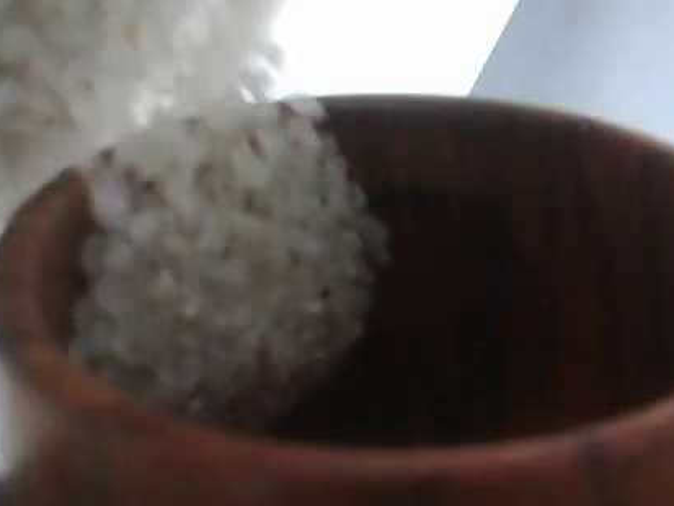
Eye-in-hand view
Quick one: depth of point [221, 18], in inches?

approximately 5.6 in

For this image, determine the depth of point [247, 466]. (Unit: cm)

approximately 5.4 cm

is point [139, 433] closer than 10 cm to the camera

yes

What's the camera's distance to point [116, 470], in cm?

approximately 5.9 cm

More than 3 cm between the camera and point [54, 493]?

yes

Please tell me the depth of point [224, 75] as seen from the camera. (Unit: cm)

approximately 14.7 cm

